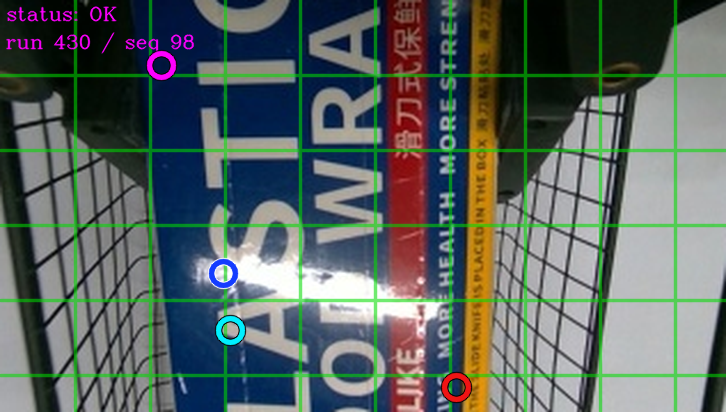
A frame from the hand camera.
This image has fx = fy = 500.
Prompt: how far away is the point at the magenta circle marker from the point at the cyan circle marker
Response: Somewhere around 3.6 centimeters.

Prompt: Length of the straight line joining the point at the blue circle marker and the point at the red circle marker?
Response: The distance is about 3.6 centimeters.

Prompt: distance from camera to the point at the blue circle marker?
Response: About 6.8 centimeters from the camera.

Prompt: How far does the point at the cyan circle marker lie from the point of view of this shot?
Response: About 6.9 centimeters from the camera.

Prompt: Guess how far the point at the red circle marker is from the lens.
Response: It's 7.0 centimeters away.

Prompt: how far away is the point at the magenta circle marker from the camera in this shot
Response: It's 6.5 centimeters away.

